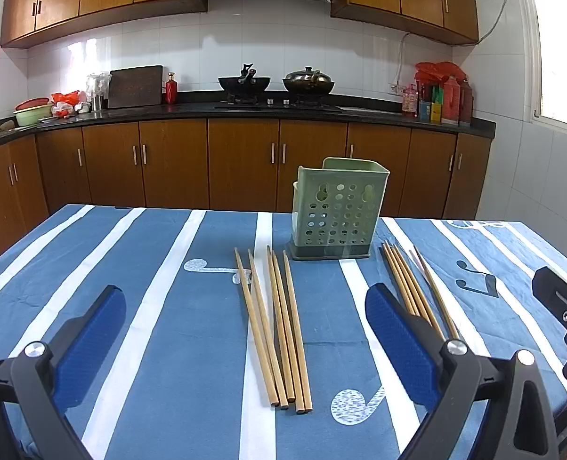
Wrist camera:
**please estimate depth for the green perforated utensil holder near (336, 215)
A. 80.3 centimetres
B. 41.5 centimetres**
B

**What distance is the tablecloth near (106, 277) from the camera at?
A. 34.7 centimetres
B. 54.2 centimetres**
A

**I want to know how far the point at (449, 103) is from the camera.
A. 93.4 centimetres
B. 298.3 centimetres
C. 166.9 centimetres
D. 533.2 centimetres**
C

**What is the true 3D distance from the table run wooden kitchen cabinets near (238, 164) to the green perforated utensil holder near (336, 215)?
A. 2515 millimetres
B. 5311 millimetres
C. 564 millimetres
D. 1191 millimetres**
D

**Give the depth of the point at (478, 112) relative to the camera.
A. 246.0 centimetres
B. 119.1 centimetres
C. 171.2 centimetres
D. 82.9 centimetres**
C

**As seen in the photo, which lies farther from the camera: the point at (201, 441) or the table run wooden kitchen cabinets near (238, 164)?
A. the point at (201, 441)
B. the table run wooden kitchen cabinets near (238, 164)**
B

